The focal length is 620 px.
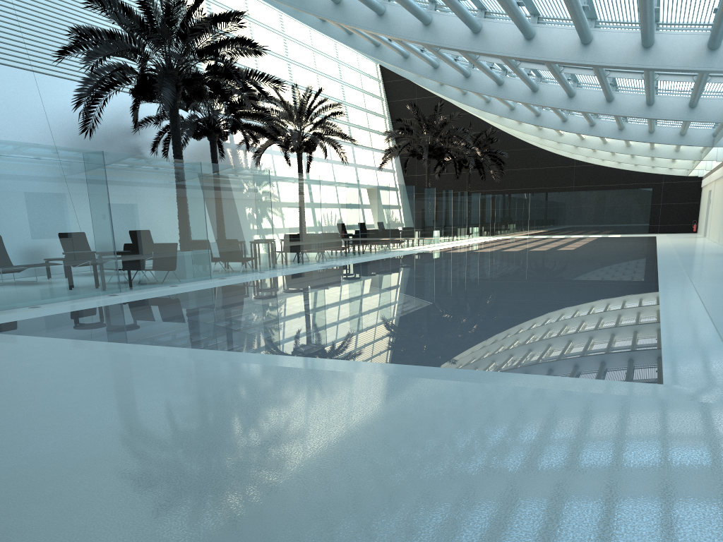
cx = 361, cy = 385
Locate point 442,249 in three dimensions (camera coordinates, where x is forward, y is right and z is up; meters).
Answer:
(26.77, 3.52, 5.92)

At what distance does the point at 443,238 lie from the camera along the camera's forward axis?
30.7 meters

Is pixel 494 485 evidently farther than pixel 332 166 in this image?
No

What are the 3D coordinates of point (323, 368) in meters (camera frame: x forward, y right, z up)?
(5.56, -0.34, 0.15)

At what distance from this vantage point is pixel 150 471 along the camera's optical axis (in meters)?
3.29

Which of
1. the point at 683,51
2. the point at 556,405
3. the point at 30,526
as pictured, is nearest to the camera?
the point at 30,526

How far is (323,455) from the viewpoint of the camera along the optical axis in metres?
3.44

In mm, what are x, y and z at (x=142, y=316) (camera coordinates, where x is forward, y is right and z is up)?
(9251, -3295, 1037)

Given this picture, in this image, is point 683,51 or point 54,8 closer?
point 683,51

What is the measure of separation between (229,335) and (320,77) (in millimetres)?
31266

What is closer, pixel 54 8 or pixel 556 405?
pixel 556 405

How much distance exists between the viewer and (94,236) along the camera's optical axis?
11513 millimetres

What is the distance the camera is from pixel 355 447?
3.55 metres

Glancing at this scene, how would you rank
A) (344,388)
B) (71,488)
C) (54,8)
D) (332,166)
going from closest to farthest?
(71,488), (344,388), (54,8), (332,166)

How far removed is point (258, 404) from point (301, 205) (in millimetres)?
14817

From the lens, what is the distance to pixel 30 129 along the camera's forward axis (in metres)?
17.5

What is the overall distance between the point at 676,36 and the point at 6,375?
10687mm

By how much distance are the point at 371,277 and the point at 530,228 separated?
28.2 meters

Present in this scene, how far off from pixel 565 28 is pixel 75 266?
9.49 m

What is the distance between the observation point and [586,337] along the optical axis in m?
6.76

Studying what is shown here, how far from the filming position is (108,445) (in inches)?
145

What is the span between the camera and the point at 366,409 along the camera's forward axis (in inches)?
167

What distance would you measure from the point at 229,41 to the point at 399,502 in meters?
14.6
